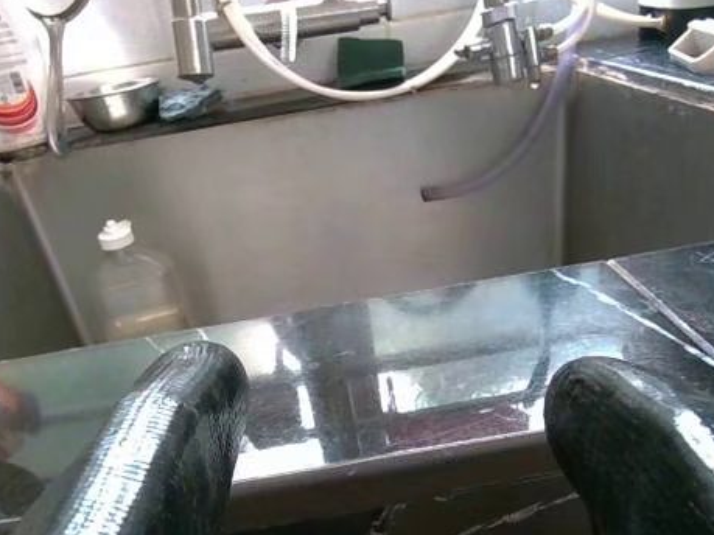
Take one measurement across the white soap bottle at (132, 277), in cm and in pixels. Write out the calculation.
Real span ≈ 6.7 cm
Opposite edges: (97, 282), (174, 273)
Span in pixels = √((174 − 97)² + (282 − 273)²) = 78 px
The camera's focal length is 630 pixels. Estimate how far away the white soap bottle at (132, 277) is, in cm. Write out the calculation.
Depth = focal length × real span ÷ span in pixels = 630 × 6.7 ÷ 78 = 54.1 cm
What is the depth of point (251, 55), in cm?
55.4
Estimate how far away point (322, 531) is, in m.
0.145
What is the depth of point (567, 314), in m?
0.174
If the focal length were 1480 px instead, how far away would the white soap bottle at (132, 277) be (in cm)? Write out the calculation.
Depth = focal length × real span ÷ span in pixels = 1480 × 6.7 ÷ 78 = 127.1 cm
